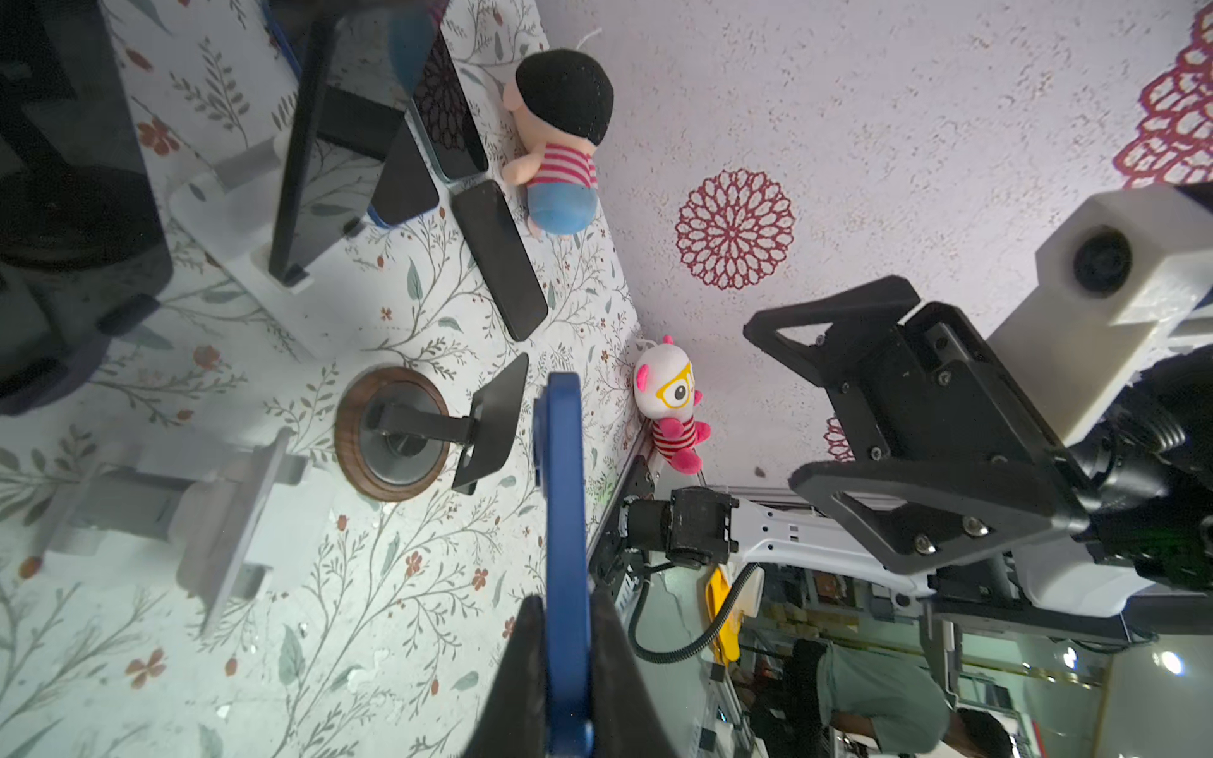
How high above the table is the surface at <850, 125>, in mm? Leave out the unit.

323

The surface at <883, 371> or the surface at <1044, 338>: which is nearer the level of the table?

surface at <883, 371>

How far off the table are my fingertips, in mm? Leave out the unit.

233

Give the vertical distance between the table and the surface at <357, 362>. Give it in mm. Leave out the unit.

0

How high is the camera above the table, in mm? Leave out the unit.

291

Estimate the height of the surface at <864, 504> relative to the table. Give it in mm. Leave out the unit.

290

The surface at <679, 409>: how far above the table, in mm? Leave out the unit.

69

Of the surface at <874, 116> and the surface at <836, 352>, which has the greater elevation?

surface at <874, 116>

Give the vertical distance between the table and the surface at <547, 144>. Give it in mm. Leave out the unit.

47

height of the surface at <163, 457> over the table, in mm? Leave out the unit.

0

